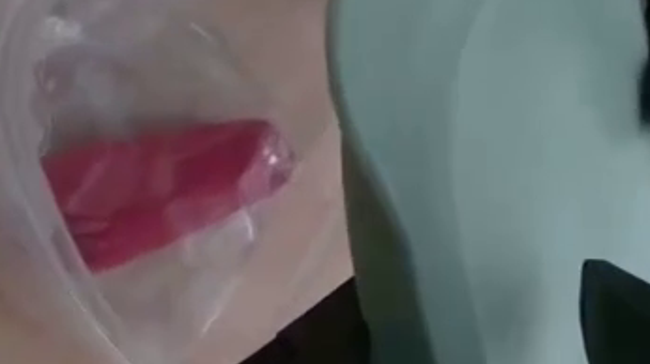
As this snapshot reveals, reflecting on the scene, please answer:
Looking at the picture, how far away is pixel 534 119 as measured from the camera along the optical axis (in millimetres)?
124

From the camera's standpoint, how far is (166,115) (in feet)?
0.95

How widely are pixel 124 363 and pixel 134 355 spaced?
14mm

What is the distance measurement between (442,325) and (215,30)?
0.26 metres

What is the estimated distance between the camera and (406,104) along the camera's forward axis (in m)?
0.08

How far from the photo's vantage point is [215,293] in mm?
331

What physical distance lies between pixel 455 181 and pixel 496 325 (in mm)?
28

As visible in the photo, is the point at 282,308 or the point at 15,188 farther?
the point at 282,308

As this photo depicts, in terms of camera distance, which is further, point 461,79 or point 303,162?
point 303,162

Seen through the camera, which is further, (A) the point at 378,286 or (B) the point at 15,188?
(B) the point at 15,188

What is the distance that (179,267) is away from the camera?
307mm

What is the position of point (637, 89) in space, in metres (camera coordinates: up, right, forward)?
(0.030, 0.101, 0.183)

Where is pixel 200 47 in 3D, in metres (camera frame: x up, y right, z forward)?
(0.064, -0.058, 0.304)

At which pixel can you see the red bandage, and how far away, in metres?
(164, 186), 0.265 metres

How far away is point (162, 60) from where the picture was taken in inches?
11.21

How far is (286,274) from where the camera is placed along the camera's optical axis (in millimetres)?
391

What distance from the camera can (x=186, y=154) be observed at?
0.27 meters

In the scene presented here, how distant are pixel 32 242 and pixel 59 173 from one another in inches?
1.04
